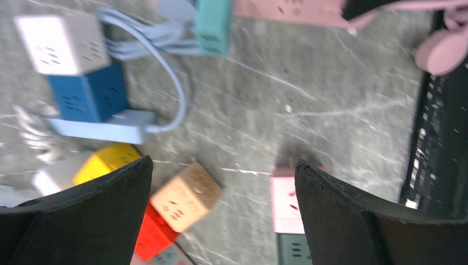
### Dragging the white socket cube at <62, 38> to the left in the image: toward the centre or away from the centre?
away from the centre

### If the white socket cube at <62, 38> slid steadily leftward across the picture while the teal plug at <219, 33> stayed put, would their side-to-side gap shrink at first?
no

